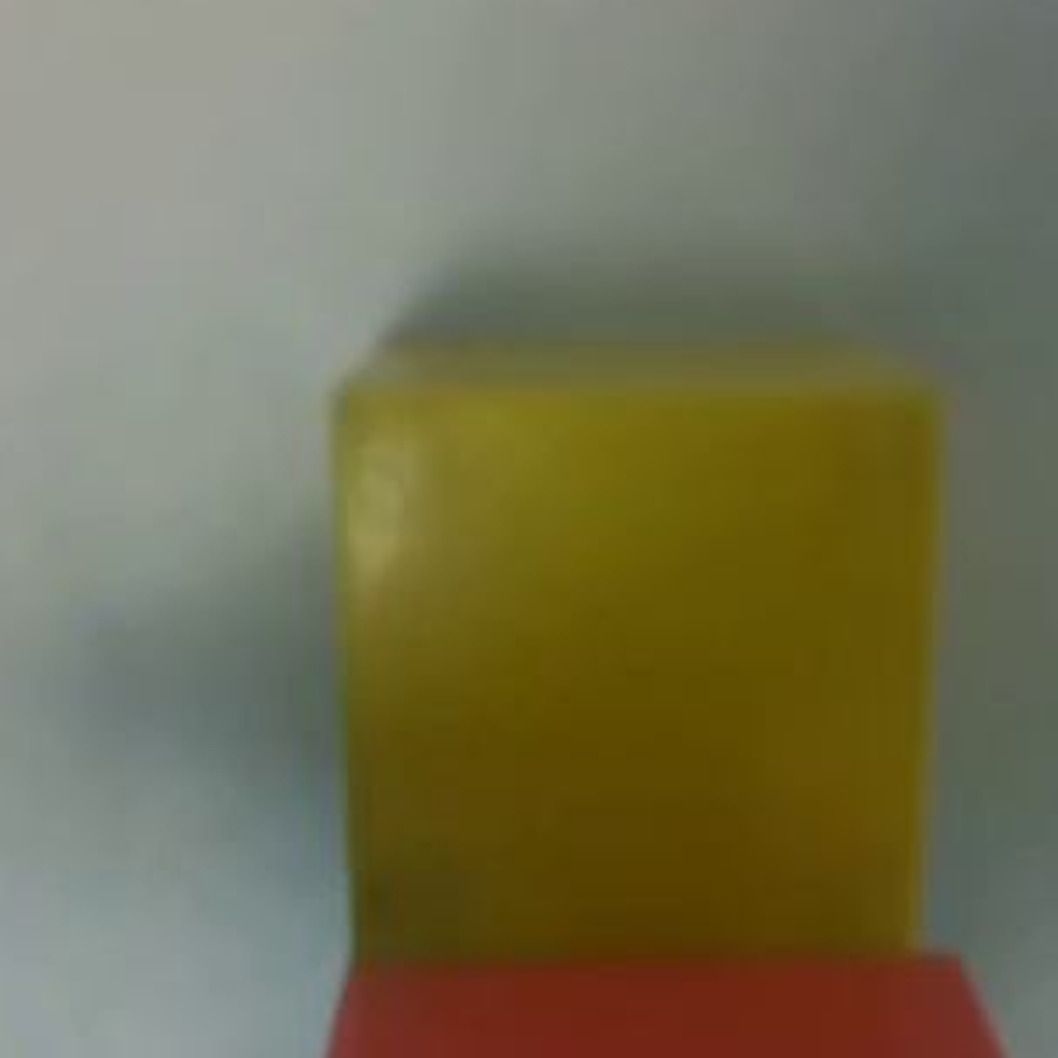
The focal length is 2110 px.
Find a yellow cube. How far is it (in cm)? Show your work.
Location: (638, 659)
Opposite edges: (342, 656), (934, 656)
Span in pixels = 934 - 342 = 592 px
Real span ~ 4.0 cm
Depth = focal length * real span / span in pixels = 2110 * 4.0 / 592 = 14.3 cm
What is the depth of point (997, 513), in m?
0.18
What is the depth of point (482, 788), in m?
0.15
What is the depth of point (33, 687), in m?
0.18
